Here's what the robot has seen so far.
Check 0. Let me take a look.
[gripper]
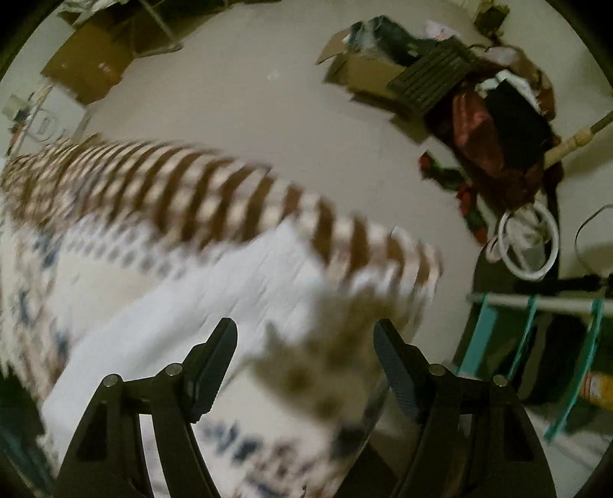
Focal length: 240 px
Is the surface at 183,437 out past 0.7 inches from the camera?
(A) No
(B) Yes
B

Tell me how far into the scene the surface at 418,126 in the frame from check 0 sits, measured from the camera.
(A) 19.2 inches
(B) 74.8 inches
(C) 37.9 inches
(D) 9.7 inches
A

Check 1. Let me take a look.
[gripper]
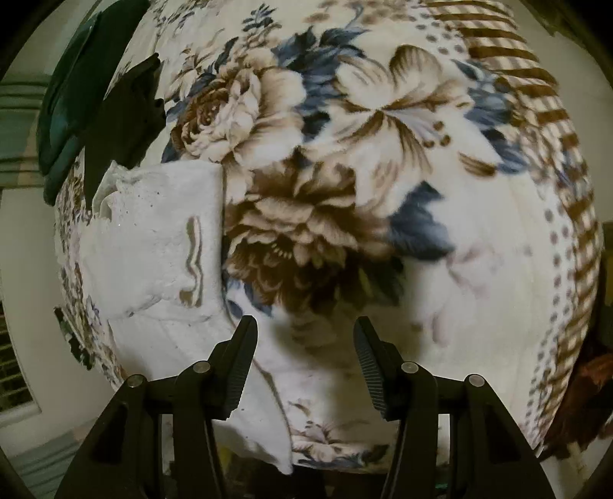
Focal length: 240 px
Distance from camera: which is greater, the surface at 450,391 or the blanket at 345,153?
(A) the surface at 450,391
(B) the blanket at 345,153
B

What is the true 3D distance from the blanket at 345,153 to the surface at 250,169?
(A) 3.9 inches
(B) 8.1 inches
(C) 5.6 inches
A

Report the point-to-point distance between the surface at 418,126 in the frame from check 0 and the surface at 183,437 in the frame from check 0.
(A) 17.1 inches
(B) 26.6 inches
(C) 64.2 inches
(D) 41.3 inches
B

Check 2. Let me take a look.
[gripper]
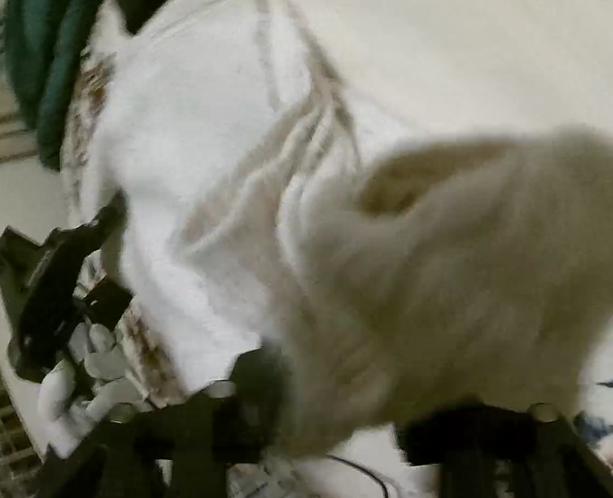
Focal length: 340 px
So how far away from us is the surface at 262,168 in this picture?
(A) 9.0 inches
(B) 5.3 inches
B

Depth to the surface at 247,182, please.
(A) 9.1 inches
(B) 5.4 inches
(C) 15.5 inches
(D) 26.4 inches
B

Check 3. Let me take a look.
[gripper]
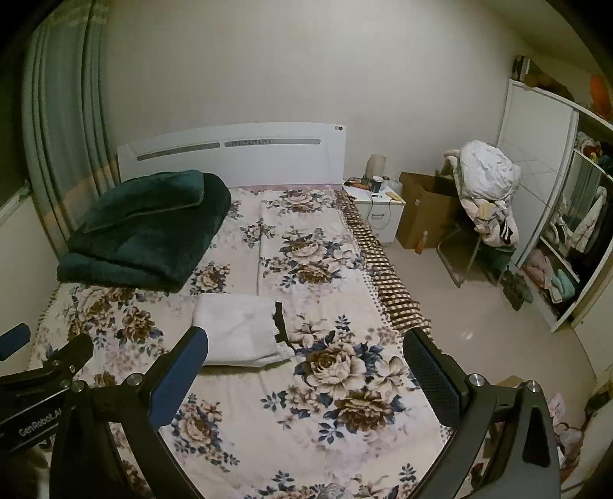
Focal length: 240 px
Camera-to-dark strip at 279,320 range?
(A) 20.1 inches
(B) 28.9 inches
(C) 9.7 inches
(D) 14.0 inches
B

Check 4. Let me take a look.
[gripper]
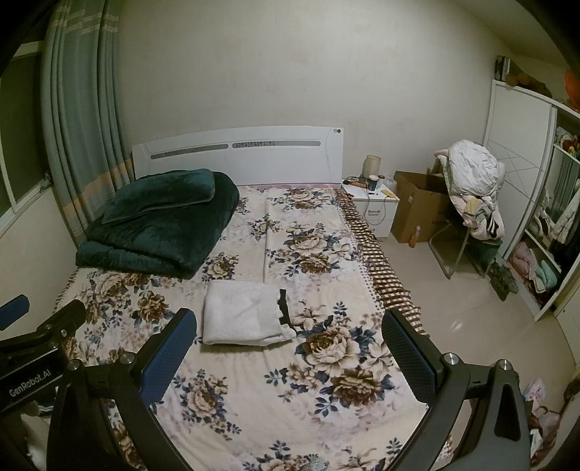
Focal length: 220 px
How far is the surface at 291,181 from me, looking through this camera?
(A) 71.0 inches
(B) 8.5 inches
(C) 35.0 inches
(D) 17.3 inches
A

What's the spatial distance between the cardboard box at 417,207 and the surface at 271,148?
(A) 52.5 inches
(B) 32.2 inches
A

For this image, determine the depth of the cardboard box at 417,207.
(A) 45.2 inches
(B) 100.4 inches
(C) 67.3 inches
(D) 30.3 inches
C

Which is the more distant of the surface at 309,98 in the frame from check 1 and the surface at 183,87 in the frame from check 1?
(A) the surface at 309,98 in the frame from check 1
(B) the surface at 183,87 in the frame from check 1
B

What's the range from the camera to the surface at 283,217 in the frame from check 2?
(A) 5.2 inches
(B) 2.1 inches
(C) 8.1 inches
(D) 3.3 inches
A

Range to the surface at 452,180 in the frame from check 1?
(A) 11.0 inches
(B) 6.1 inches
B

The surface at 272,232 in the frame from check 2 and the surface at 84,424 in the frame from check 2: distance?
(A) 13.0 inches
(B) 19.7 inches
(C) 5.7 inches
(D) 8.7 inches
D

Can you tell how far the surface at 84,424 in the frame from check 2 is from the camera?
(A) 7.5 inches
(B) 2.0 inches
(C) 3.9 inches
A

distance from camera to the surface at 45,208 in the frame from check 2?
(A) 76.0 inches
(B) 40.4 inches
B

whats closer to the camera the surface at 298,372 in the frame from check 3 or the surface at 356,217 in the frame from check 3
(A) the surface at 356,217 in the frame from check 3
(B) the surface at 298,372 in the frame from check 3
B

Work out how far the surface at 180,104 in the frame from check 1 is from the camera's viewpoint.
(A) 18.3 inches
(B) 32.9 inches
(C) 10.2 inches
C

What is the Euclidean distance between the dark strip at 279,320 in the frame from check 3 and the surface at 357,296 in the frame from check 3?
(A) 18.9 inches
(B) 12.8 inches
B

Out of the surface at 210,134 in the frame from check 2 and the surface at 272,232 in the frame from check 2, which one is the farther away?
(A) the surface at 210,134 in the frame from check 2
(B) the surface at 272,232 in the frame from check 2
A

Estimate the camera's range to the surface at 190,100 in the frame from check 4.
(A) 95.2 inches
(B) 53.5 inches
B

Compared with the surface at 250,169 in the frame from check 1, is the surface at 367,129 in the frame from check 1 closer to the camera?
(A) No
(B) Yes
B

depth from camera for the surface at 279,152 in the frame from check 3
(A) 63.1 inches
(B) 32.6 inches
A

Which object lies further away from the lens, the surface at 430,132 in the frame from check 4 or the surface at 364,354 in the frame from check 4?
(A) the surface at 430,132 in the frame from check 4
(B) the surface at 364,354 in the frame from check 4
A

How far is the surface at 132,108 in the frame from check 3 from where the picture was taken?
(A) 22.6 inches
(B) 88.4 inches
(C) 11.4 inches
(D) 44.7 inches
D

